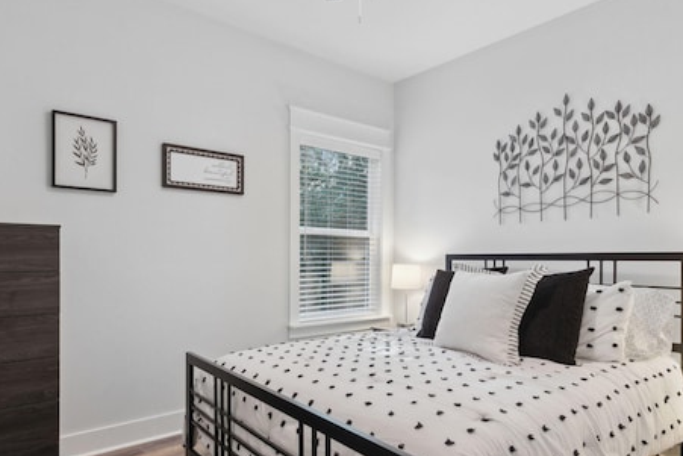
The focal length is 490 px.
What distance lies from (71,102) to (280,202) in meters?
1.42

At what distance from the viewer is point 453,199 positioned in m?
3.80

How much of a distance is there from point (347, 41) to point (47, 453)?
300cm

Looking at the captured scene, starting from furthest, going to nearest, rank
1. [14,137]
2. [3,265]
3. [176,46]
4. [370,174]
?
[370,174] > [176,46] > [14,137] > [3,265]

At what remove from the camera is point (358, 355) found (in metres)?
2.26

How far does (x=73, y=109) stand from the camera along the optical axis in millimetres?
2691

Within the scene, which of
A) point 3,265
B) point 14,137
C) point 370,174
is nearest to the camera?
point 3,265

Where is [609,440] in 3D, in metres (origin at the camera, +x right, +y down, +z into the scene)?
(1.01, 0.80, 1.79)

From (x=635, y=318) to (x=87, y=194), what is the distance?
297 centimetres

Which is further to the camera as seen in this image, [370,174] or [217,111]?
[370,174]

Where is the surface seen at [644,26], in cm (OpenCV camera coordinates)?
(171, -113, 281)

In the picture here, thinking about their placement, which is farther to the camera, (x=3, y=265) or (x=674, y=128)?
(x=674, y=128)

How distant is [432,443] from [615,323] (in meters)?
1.48

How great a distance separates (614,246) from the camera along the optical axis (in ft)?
9.41

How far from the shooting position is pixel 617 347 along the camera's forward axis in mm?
2267

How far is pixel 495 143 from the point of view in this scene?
3545 millimetres

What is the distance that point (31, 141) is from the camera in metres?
2.56

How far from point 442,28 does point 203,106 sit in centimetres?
166

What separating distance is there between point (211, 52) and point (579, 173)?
8.09 ft

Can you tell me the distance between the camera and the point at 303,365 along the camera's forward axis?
80.9 inches

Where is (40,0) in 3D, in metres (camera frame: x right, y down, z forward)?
(-1.56, -1.17, 2.61)

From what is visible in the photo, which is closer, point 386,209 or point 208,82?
point 208,82

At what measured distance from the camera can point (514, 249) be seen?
3.37 metres
